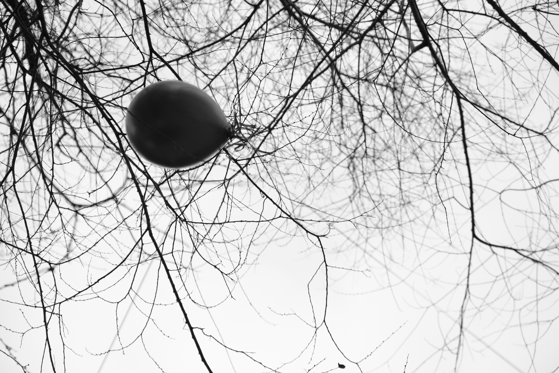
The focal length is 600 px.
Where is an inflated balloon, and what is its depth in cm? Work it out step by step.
Location: (175, 124)
Edges: (127, 114), (228, 136)
Span in the image = √((228 − 127)² + (136 − 114)²) = 103 px
True span ≈ 29.0 cm
Distance = focal length × true span ÷ span in the image = 600 × 29.0 ÷ 103 = 168.9 cm
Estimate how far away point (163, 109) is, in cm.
165.9
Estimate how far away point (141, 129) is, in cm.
168.0
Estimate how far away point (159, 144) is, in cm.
167.8
